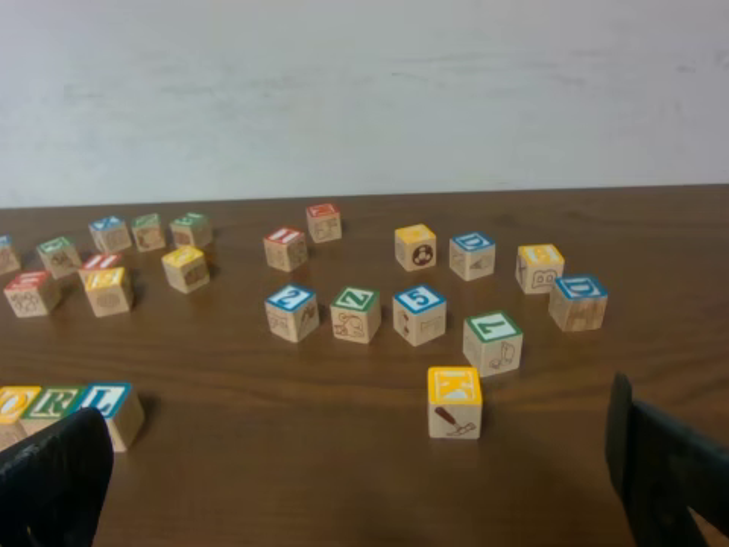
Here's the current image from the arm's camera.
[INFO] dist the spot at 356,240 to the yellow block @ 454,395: 0.26 m.
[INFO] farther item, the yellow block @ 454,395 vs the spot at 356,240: The spot at 356,240.
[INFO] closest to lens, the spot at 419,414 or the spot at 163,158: The spot at 419,414.
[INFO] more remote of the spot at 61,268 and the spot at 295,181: The spot at 295,181.
